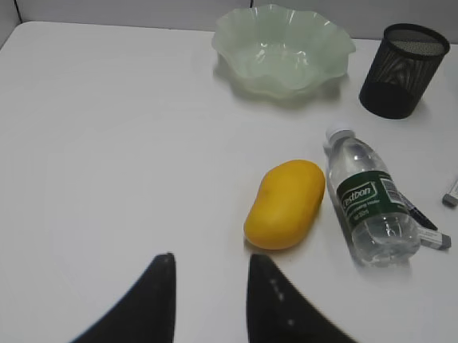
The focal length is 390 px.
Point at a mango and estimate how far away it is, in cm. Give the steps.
Location: (279, 219)
Edges: (258, 193), (314, 216)
Size in pixels = √((314 − 258)² + (216 − 193)²) = 61 px
Physical size ≈ 6.0 cm
Distance from the camera = focal length × physical size ÷ size in pixels = 390 × 6.0 ÷ 61 = 38.4 cm
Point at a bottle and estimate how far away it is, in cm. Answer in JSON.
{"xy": [382, 226], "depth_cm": 37.0}
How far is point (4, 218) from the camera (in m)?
0.409
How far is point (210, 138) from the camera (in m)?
0.508
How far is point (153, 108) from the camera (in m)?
0.540
